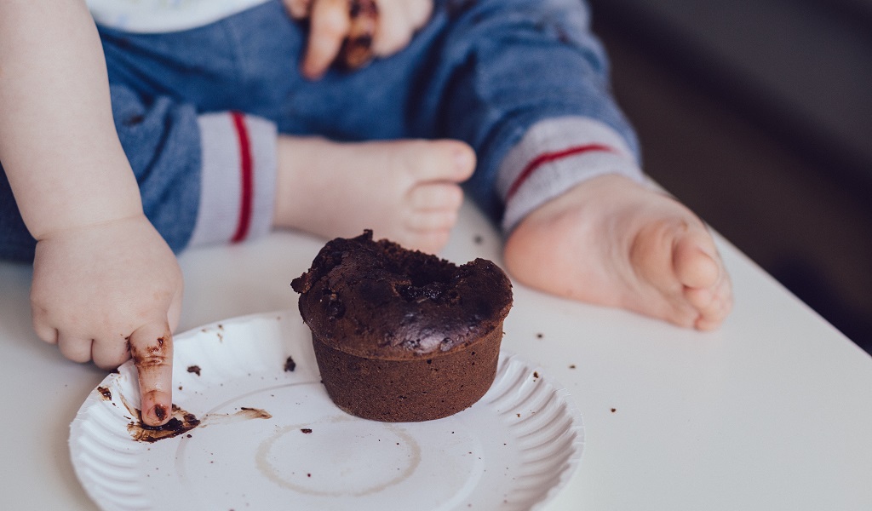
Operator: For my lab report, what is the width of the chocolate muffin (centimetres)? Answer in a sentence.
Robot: The chocolate muffin measures 8 cm across.
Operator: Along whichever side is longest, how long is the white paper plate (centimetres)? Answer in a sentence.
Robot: From one end to the other, the white paper plate is roughly 17 cm.
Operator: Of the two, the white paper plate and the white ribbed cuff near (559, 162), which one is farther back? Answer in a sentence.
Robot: As for the white paper plate and the white ribbed cuff near (559, 162), the farther away is the white ribbed cuff.
